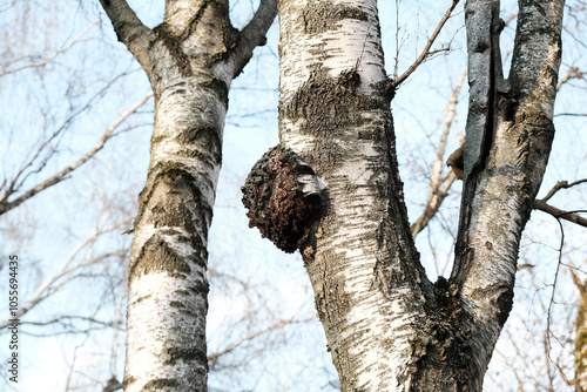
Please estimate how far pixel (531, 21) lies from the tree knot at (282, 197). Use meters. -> Roughly 0.89 m in a straight line.
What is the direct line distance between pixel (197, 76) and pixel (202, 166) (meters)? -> ~0.34 m
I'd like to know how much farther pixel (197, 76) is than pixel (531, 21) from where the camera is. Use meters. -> 0.50 m, approximately.
